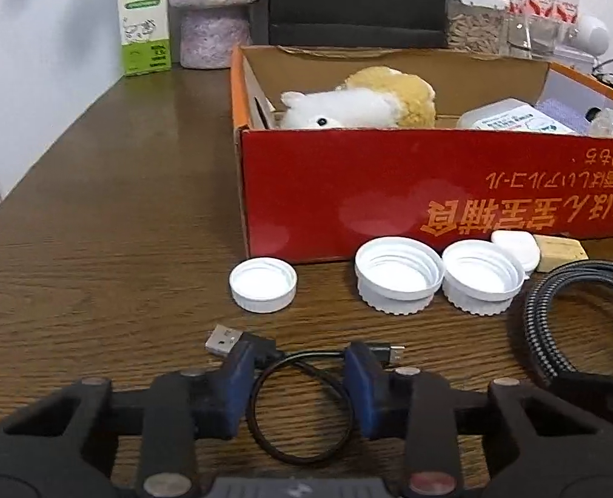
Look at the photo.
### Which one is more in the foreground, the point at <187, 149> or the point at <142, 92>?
the point at <187, 149>

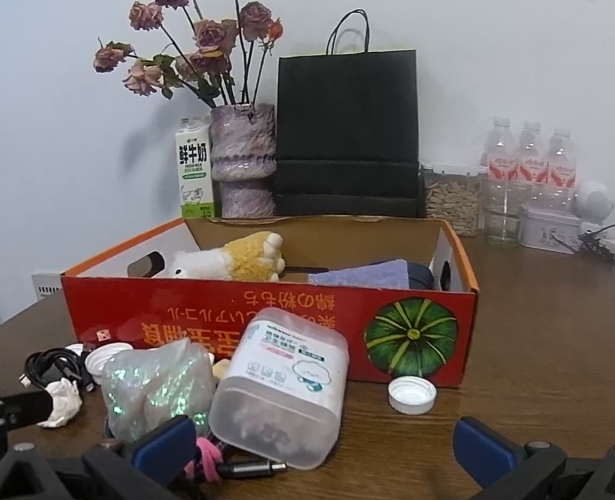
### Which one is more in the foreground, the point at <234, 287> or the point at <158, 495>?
the point at <158, 495>

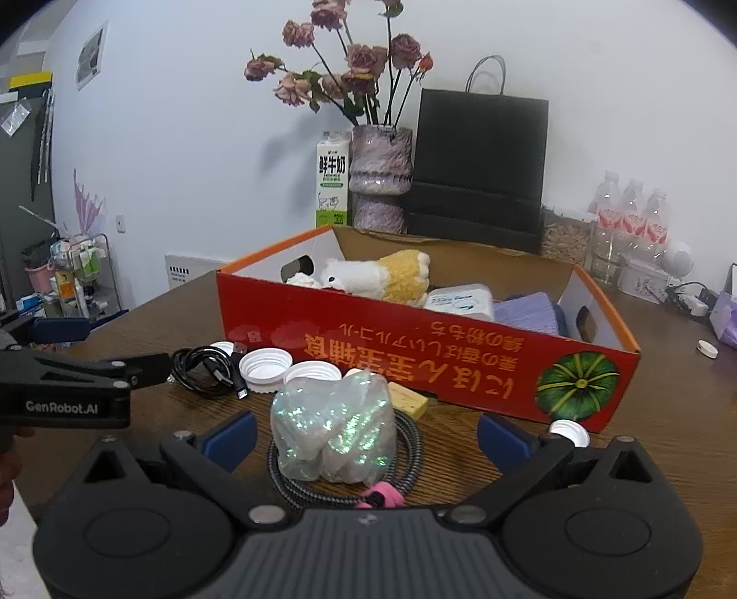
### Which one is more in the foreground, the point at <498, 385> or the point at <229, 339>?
the point at <498, 385>

